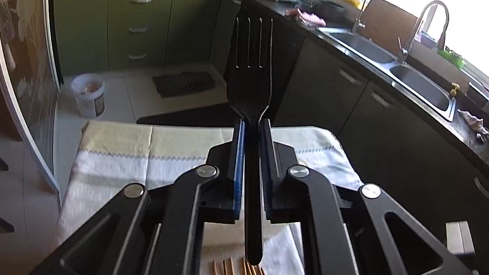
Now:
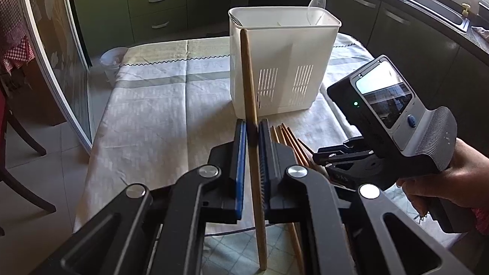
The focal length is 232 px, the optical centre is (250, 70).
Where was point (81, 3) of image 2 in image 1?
[60, 19]
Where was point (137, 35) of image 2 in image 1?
[113, 62]
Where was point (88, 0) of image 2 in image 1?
[68, 18]
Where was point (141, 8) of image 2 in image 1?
[120, 36]
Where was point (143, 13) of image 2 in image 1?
[122, 42]
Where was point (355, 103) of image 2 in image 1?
moved
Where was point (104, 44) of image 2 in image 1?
[78, 65]
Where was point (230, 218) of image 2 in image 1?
on the gripper
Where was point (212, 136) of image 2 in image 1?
hidden
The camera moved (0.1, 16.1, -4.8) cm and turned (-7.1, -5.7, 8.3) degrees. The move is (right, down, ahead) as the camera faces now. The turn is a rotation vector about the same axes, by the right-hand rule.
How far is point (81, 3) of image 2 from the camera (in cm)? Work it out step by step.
In image 1: (60, 19)
Lens distortion: too large to triangulate
Depth ~ 124.9 cm
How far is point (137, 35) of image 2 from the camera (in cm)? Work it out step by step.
In image 1: (113, 62)
Lens distortion: too large to triangulate
Depth ~ 166.0 cm
